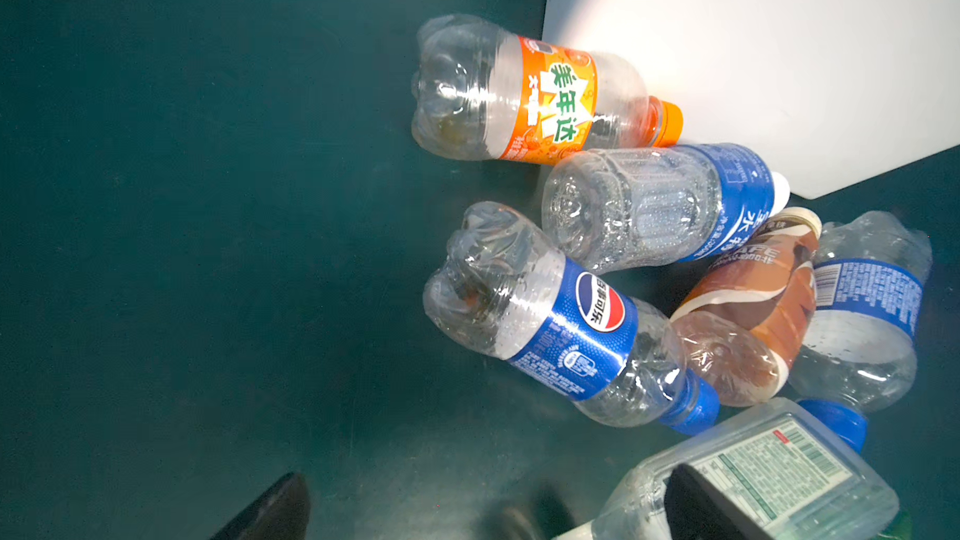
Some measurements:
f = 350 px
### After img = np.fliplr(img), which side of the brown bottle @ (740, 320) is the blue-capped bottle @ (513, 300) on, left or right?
right

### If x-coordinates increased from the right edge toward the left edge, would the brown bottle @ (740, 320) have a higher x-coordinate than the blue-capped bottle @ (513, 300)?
no

